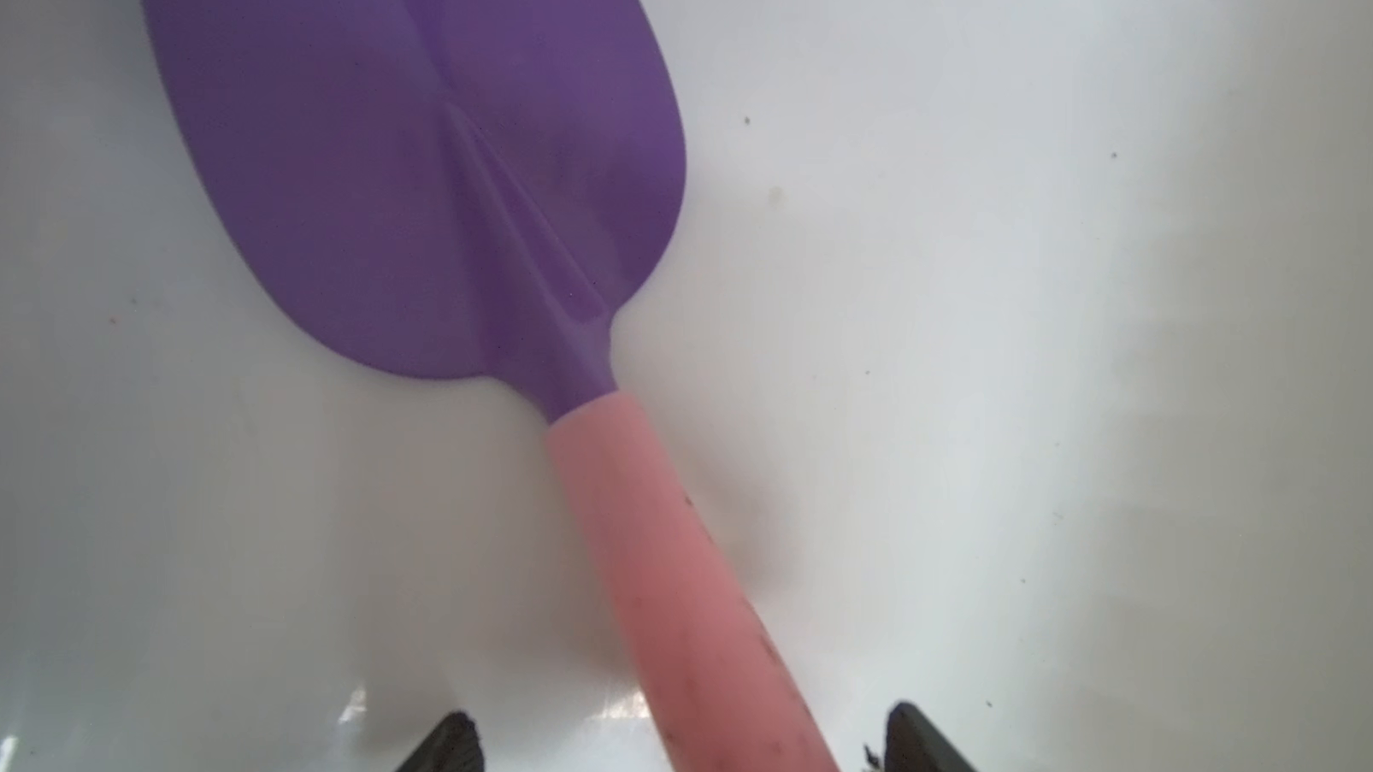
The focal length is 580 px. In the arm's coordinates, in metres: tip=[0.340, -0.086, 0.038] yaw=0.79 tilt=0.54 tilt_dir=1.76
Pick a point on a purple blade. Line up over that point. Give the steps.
Purple blade: pixel (415, 73)
Going straight down, the gripper lands at: (683, 733)
Offset right in the picture: about -0.040 m
Offset up in the picture: about 0.101 m
Picture right, in the arm's axes = (cos(yaw), sin(yaw)) = (cos(0.79), sin(0.79)) = (0.704, 0.710)
Picture up, in the arm's axes = (-sin(yaw), cos(yaw)) = (-0.710, 0.704)
Move = offset right * picture right + offset up * picture up = -0.040 * (0.704, 0.710) + 0.101 * (-0.710, 0.704) = (-0.100, 0.043) m
Target = tip + move = (0.340, -0.086) + (-0.100, 0.043) = (0.240, -0.043) m
Distance to move = sqrt((-0.100)^2 + 0.043^2) = 0.109 m
Lined up before moving (within 0.02 m)? 0.109 >= 0.02, so no
